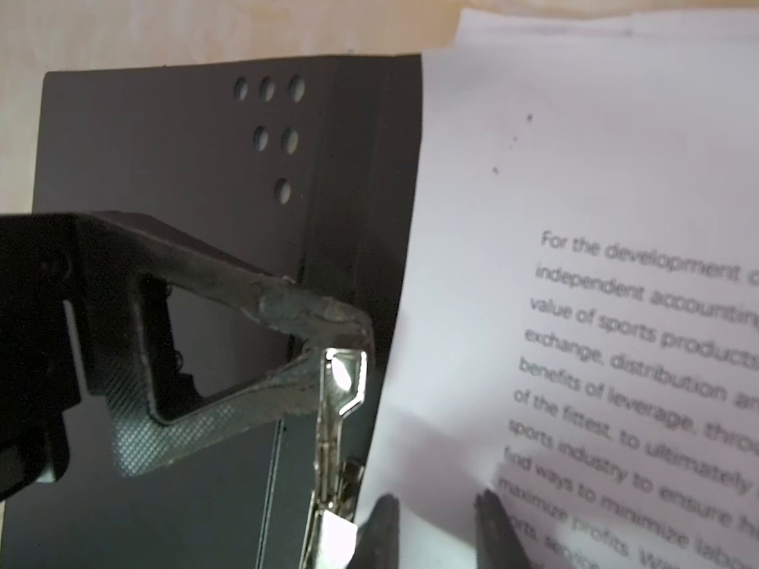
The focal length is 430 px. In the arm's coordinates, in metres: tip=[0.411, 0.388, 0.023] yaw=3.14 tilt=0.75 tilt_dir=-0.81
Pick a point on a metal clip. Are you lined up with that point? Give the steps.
Metal clip: at (338, 420)
Spot straight below the gripper: (443, 509)
Error right in the picture ≈ -0.029 m
Error up in the picture ≈ 0.016 m
Picture right, in the arm's axes = (cos(yaw), sin(yaw)) = (cos(3.14), sin(3.14)) = (-1.000, 0.002)
Picture up, in the arm's axes = (-sin(yaw), cos(yaw)) = (-0.002, -1.000)
Move = error right × picture right + error up × picture up = -0.029 × (-1.000, 0.002) + 0.016 × (-0.002, -1.000) = (0.029, -0.016) m
New position = tip + move = (0.411, 0.388) + (0.029, -0.016) = (0.440, 0.372) m
Distance to move = √(0.029² + (-0.016)²) = 0.033 m
Lined up (within 0.02 m)? 0.033 ≥ 0.02, so no
